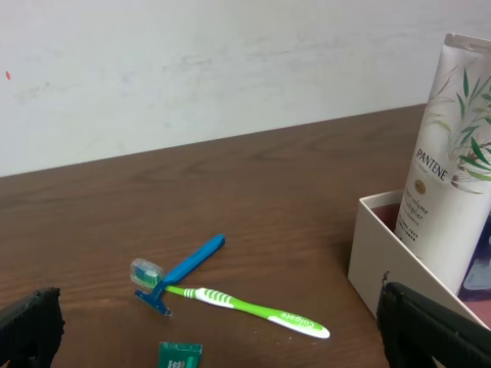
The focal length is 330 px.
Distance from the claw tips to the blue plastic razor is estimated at 27 cm.
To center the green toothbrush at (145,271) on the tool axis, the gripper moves 7 cm to the left and 14 cm down.
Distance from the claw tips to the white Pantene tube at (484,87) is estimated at 18 cm.
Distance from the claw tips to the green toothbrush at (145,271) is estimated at 24 cm.
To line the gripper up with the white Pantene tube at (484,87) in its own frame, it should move 14 cm to the right and 4 cm up.
